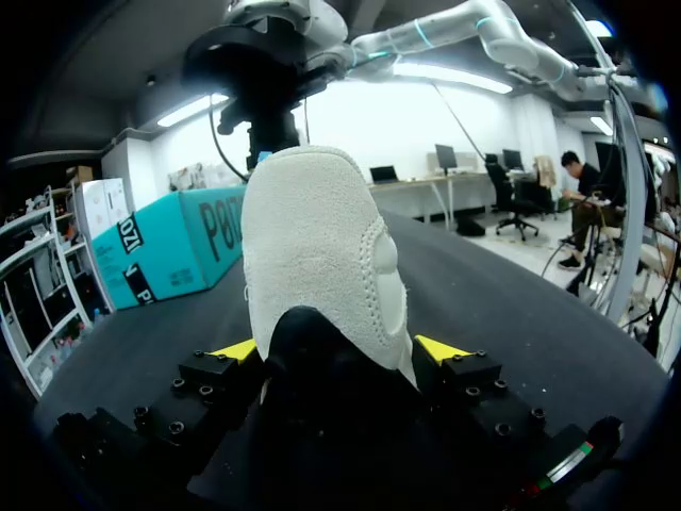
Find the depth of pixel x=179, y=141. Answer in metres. about 2.490 metres
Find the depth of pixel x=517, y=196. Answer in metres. about 2.400 metres
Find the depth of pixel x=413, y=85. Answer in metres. about 2.634 metres
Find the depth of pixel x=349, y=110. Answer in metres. about 2.694 metres
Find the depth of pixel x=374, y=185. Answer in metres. about 2.608 metres
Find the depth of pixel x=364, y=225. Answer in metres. about 0.079 metres
